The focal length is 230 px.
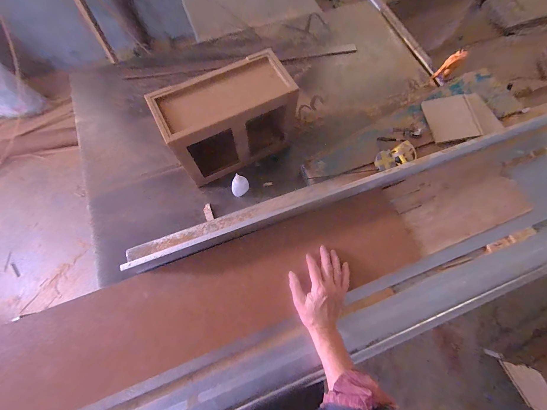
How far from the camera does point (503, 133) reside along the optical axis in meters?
0.59

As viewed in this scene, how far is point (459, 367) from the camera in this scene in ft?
3.94

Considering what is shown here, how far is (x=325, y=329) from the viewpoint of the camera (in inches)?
17.41

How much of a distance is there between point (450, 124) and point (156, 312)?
80.2 cm

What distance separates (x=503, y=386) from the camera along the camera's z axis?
116.1 cm

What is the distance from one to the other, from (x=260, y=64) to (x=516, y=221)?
28.49 inches

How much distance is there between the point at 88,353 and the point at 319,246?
0.52 m

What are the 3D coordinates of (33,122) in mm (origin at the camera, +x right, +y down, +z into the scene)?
(-1640, -563, 1605)

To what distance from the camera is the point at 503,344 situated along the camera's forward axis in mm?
1167

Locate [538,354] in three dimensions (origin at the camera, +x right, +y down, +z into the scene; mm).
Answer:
(1205, 681, 1066)

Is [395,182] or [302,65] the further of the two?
[302,65]

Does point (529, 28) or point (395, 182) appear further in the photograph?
point (529, 28)

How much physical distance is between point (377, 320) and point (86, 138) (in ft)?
2.81

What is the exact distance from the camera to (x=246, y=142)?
53.2 cm

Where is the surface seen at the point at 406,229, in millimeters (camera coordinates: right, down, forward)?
(320, 59, 564)

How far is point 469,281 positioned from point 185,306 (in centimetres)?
64.4

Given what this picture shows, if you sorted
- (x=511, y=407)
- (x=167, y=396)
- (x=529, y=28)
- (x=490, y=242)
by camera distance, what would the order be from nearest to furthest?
(x=167, y=396), (x=490, y=242), (x=511, y=407), (x=529, y=28)

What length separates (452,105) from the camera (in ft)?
1.92

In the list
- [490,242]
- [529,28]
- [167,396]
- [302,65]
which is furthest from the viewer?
[529,28]

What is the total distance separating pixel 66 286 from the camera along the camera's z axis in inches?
52.19

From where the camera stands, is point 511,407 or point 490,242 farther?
point 511,407

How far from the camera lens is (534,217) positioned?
1.946 ft

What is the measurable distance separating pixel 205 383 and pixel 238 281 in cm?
20.4
